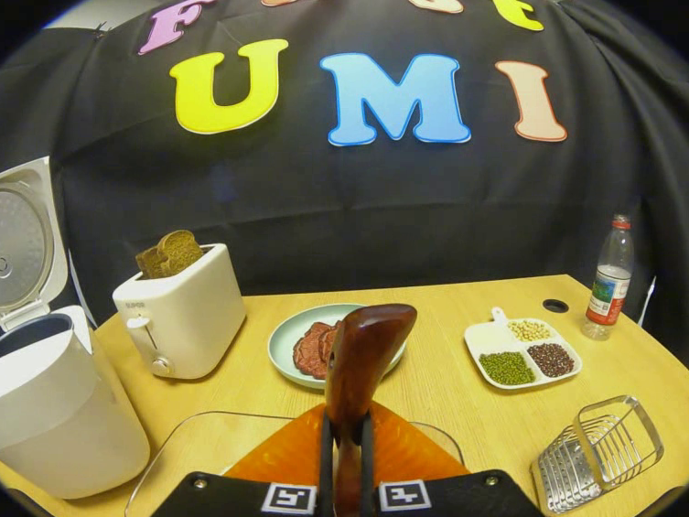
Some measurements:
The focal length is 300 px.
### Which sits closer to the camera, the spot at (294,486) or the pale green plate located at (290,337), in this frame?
spot at (294,486)

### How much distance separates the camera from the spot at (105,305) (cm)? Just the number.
76.5

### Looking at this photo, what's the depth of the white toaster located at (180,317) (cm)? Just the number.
32.9

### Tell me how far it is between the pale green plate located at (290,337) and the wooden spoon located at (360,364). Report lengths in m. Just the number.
0.384

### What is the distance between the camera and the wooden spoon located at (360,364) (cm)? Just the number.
9.2

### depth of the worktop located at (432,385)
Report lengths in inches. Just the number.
13.1

